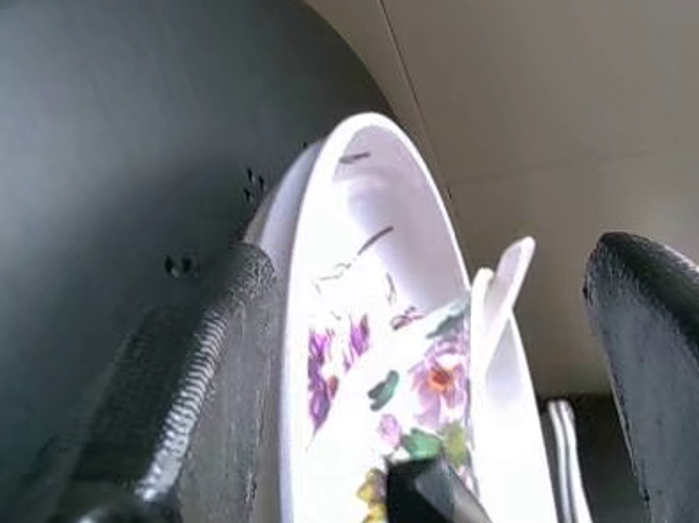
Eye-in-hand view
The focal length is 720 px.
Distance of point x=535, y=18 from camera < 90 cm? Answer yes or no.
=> Yes.
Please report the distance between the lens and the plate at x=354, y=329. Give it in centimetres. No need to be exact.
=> Around 25 cm.
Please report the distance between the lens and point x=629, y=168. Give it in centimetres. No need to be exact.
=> Around 49 cm.
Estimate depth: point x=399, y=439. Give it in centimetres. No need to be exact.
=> Around 18 cm.
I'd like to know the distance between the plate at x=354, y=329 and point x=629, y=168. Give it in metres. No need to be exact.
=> Around 0.32 m.
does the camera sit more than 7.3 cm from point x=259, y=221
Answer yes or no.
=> Yes.
